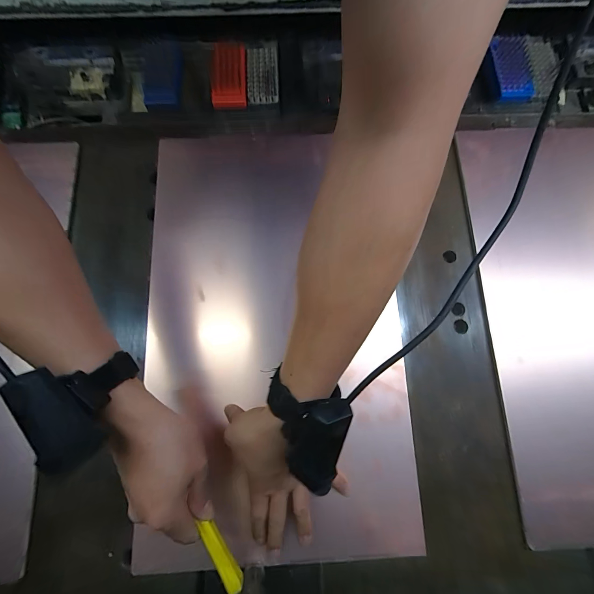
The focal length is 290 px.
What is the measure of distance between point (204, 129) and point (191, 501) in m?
0.52

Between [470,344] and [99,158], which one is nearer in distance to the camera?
[470,344]

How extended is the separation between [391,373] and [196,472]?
26.0 cm

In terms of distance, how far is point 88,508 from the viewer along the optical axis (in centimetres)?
36.0

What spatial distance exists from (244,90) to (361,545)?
0.67m

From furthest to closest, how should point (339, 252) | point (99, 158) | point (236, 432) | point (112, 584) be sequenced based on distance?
point (99, 158) > point (112, 584) > point (236, 432) > point (339, 252)

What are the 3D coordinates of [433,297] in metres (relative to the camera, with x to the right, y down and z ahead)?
(0.197, 0.001, 0.419)

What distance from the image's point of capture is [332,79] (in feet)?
1.61

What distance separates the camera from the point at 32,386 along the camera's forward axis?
0.634 ft

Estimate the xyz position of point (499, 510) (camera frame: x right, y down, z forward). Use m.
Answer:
(0.250, 0.265, 0.360)

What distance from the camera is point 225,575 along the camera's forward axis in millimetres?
284

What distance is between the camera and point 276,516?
1.064 feet

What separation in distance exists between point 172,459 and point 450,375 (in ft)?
1.15

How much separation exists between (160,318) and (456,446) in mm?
491

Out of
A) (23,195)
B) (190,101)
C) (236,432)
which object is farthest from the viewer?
(190,101)

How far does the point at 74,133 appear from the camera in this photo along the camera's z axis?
48.3 centimetres

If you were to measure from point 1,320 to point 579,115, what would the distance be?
84.0 centimetres

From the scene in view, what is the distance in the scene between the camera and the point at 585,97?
0.51 metres

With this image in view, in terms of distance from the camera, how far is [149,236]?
43.0 centimetres

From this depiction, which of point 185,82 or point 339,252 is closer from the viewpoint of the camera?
point 339,252

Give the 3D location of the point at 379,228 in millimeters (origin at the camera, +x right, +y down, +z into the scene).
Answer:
(52, -43, 181)

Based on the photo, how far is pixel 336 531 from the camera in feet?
1.16

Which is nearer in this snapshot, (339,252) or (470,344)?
(339,252)
